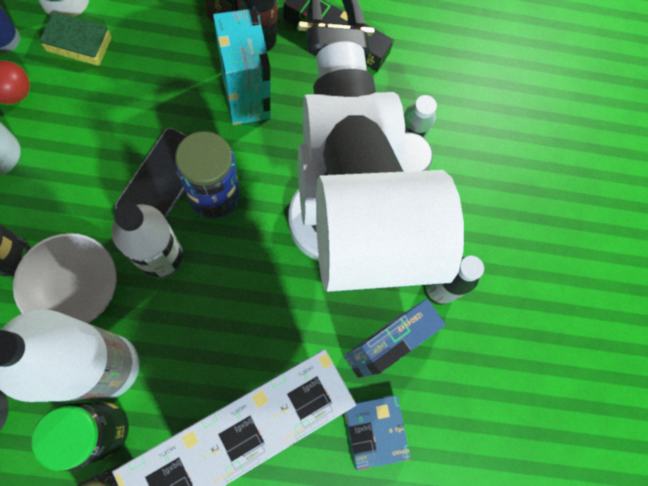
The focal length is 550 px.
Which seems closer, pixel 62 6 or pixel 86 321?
pixel 86 321

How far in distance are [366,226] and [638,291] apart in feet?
2.07

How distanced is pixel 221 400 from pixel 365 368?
21.8cm

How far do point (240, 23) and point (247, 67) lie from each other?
6.9cm

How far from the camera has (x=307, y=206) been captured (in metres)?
0.64

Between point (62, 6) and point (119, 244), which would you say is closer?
point (119, 244)

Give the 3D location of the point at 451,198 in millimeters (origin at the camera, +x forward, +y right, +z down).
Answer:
(447, 104, -36)

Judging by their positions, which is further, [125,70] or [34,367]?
[125,70]

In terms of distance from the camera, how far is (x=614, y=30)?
3.240 ft

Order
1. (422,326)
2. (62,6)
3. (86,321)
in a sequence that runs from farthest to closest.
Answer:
(62,6)
(86,321)
(422,326)

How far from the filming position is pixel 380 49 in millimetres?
884

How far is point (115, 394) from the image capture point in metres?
0.72

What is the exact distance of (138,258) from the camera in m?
0.68

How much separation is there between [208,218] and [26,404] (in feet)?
1.15

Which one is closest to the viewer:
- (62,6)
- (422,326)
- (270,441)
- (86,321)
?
(270,441)

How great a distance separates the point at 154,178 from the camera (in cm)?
82.5

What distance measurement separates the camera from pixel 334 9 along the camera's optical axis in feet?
2.94

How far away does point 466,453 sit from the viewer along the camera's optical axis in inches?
30.24

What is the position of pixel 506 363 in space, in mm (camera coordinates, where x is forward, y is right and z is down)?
(807, 270, 178)

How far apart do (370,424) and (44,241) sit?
1.680 ft

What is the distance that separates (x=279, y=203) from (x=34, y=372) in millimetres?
436

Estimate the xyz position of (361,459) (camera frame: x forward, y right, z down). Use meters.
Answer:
(0.728, 0.050, 0.288)

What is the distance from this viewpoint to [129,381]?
72.9 centimetres
